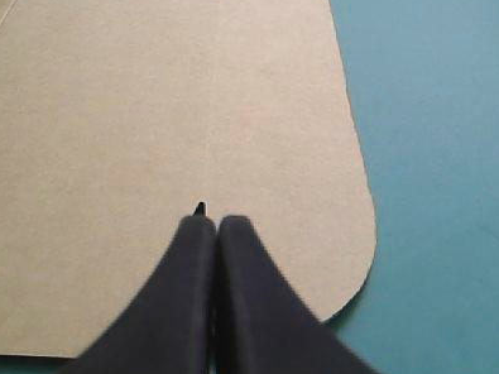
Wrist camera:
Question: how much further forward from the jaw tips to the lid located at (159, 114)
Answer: 286 mm forward.

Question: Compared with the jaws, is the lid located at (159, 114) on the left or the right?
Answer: It's left for the lid located at (159, 114).

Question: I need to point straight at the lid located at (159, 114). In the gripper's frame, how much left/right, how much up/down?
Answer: You'd move 35 mm left and 87 mm down.

